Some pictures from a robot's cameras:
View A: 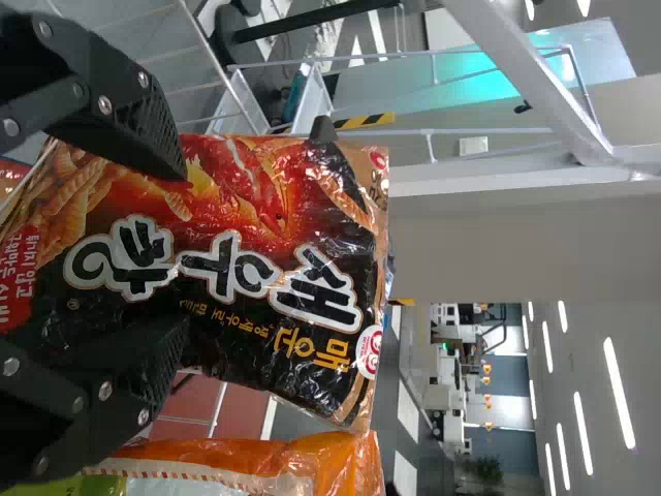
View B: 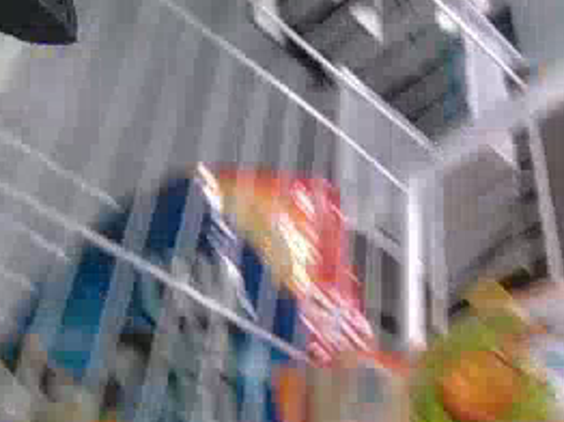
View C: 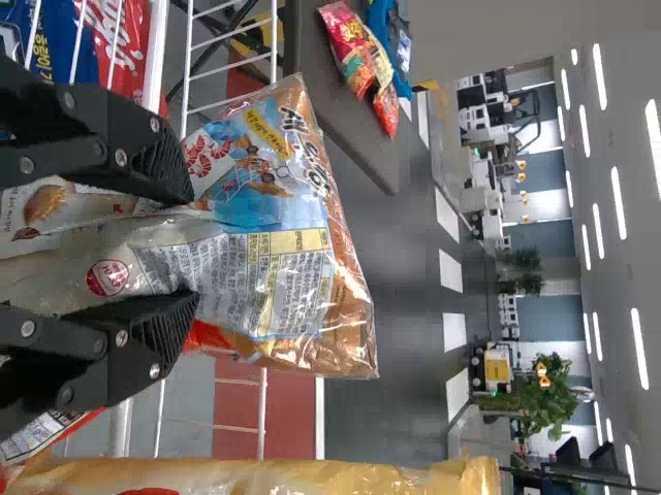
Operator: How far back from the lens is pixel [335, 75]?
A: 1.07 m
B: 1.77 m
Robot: A
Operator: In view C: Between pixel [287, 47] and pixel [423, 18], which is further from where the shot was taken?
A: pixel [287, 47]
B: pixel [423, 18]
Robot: B
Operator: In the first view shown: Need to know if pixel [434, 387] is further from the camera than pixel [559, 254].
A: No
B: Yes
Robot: B
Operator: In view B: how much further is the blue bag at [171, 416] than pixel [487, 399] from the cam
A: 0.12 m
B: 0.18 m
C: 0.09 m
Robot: A
